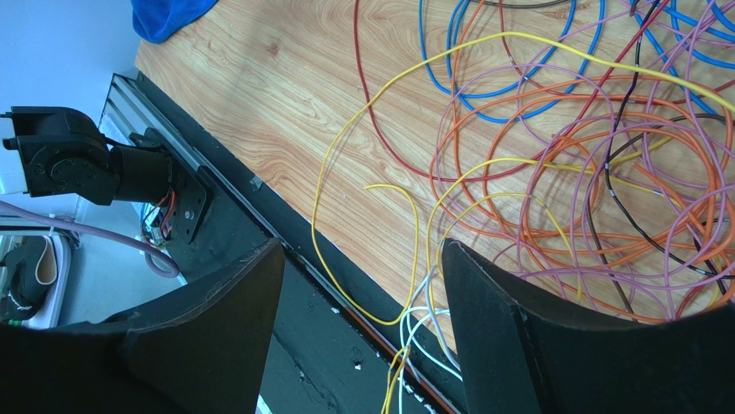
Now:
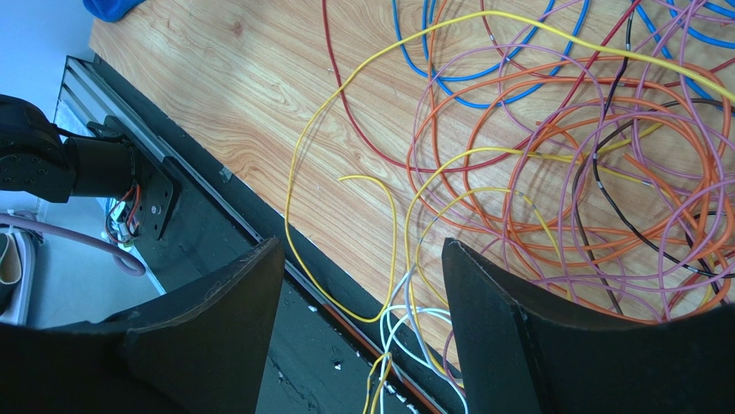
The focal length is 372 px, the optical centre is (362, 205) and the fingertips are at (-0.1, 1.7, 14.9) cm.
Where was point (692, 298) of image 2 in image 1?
[700, 301]
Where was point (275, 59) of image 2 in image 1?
[308, 77]
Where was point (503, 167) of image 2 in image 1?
[520, 177]
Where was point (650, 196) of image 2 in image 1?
[660, 204]
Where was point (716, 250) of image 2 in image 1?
[722, 253]
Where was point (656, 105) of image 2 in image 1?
[665, 120]
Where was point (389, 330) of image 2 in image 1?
[409, 331]
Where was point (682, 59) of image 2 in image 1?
[688, 78]
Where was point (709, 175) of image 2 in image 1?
[714, 184]
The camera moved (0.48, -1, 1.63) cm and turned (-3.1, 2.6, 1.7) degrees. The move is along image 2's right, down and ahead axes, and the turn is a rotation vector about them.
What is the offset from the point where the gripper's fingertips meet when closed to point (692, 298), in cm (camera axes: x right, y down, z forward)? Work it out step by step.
Same point in image 1: (700, 301)
Lens distortion: small
Without the rotation = (700, 301) rotated by (3.1, -2.6, -1.7) degrees = (669, 267)
Disparity in y = 267 − 298 = -31 px
Pixels from centre = 267 − 205 = 62 px
Depth = (focal length × move down − pixels from centre × move ahead) / disparity = (372 × (-1) − 62 × 1.63) / (-31) = (-372 − 101.06) / (-31) = -473.06 / (-31) = 15.3 cm
Right of the camera ≈ 13.8 cm
Down from the camera ≈ 3.9 cm
From the fingertips = (right, down, depth) − fingertips = (13.8, 3.9, 15.3) − (-0.1, 1.7, 14.9) = (13.9, 2.2, 0.4) cm
Would closing now pinch that exact spot? no
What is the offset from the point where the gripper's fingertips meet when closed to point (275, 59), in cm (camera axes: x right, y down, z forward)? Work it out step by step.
Same point in image 1: (308, 77)
Lens distortion: small
Without the rotation = (308, 77) rotated by (3.1, -2.6, -1.7) degrees = (285, 55)
Disparity in x = 285 − 275 = 10 px
Pixels from centre = 285 − 362 = -77 px
Depth = (focal length × move right − pixels from centre × move ahead) / disparity = (372 × 0.48 − (-77) × 1.63) / 10 = (178.56 − (-125.51)) / 10 = 304.07 / 10 = 30.4 cm
Right of the camera = (x − centre x) × depth / focal length = (275 − 362) × 30.4 / 372 = -7.1 cm
Down from the camera = (y − centre y) × depth / focal length = (59 − 205) × 30.4 / 372 = -11.9 cm
From the fingertips = (right, down, depth) − fingertips = (-7.1, -11.9, 30.4) − (-0.1, 1.7, 14.9) = (-7.0, -13.6, 15.5) cm
Would closing now pinch that exact spot? no
